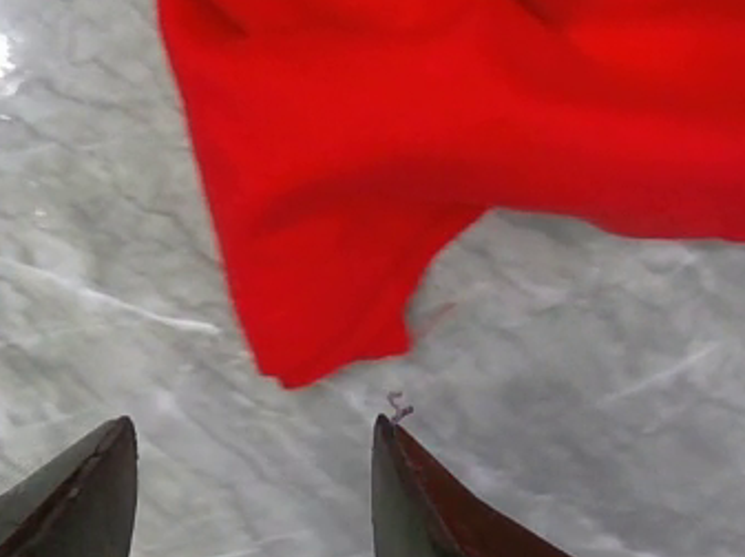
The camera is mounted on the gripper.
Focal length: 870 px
the red cloth near 668,23 distance (gripper tips) = 11 cm
